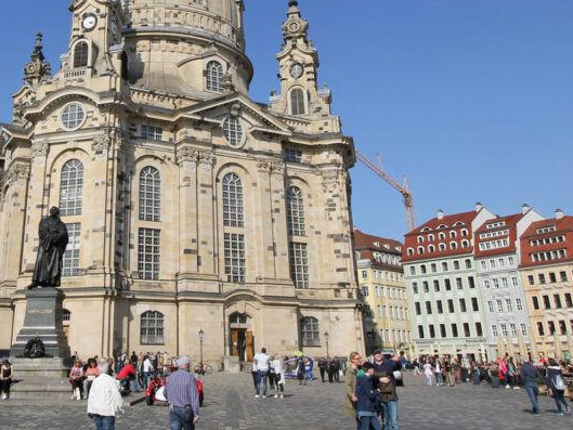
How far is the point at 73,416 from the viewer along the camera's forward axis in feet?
59.5

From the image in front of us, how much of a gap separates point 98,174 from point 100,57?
29.5ft

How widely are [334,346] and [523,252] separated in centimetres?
3658

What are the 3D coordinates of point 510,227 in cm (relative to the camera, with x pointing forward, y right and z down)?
(8141, 2450, 88)

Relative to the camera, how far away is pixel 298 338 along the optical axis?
4753cm

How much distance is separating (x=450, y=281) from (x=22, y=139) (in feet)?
185

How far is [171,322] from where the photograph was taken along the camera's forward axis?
42.6m

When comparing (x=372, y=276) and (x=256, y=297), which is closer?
(x=256, y=297)

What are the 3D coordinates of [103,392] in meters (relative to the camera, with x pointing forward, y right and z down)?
(10.97, -3.07, 2.89)

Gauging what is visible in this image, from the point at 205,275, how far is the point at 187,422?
34.0 metres

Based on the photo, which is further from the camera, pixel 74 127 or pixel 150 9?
pixel 150 9

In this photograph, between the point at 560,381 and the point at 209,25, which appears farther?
the point at 209,25

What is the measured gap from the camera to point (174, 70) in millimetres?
52842

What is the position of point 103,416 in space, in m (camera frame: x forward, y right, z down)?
(10.86, -3.03, 3.23)

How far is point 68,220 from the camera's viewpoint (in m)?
41.2

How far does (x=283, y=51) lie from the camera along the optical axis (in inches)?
2175

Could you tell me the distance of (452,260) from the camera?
8473 cm

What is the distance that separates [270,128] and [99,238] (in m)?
16.0

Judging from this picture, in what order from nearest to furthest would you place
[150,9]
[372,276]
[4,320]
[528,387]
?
[528,387], [4,320], [150,9], [372,276]

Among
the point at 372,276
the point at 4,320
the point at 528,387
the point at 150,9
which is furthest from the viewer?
the point at 372,276

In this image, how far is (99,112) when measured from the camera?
41905 millimetres

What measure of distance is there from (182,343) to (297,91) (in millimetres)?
22989

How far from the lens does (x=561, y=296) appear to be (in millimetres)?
74535
